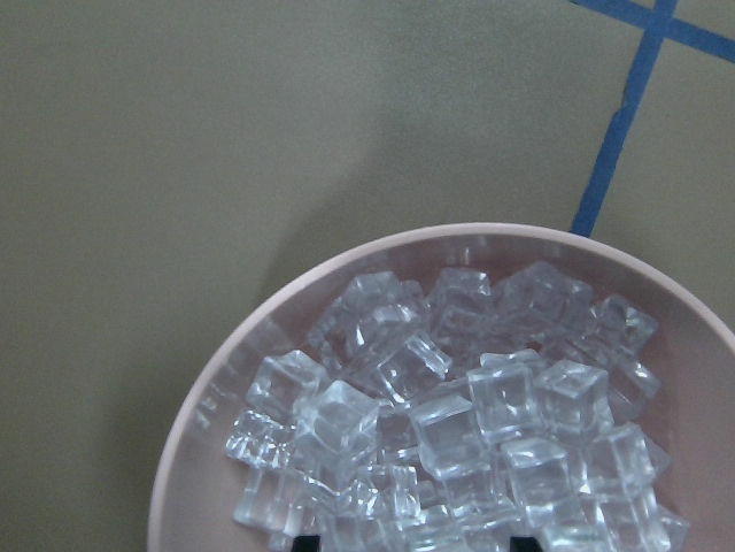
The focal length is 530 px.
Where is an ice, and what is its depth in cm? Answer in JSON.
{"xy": [289, 378], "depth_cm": 20.0}
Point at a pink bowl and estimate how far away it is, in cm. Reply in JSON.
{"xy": [690, 419], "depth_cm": 19.5}
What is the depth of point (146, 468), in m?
0.257
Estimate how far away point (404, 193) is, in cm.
25.3
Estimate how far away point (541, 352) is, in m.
0.200
